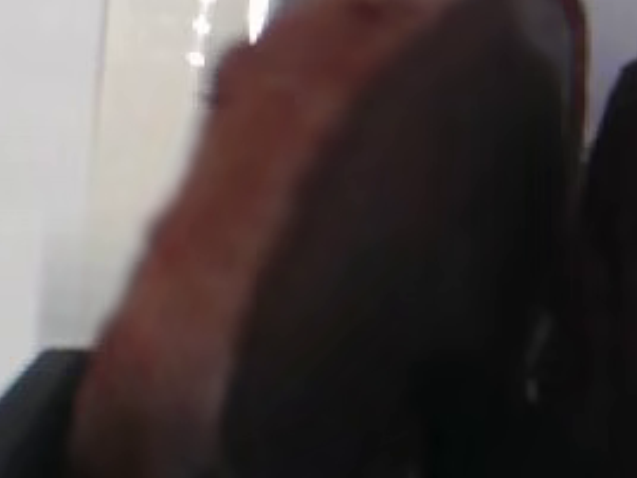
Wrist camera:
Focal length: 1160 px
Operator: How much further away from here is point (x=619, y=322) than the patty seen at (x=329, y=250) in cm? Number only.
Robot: 2.3
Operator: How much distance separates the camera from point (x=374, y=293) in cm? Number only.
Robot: 10.5
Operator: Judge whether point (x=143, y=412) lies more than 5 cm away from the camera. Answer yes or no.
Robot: Yes.
